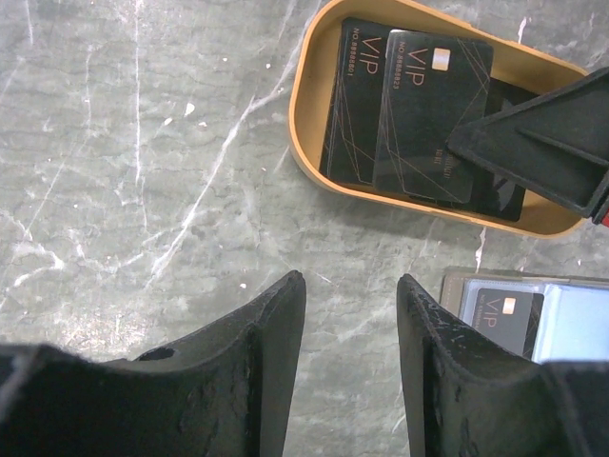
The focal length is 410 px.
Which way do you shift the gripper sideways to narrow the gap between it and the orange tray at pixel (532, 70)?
right

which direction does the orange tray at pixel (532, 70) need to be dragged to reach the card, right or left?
left

